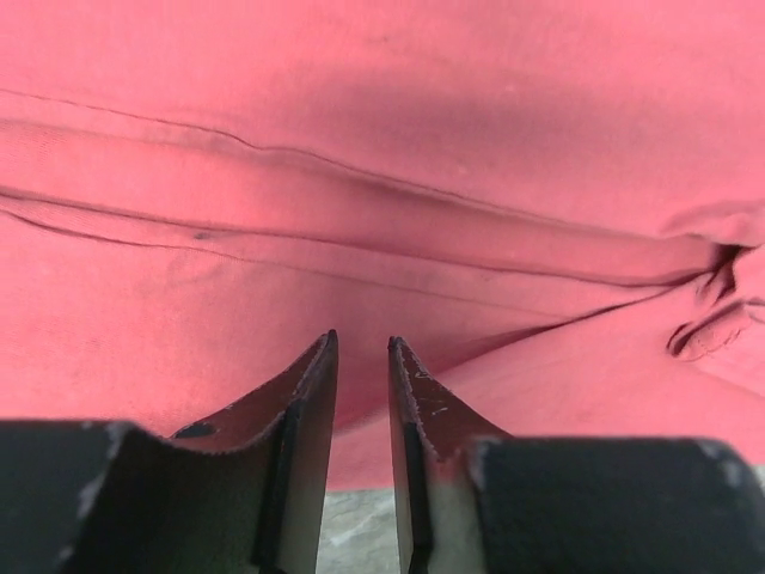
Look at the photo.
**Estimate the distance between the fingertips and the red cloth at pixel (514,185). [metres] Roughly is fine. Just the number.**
0.08

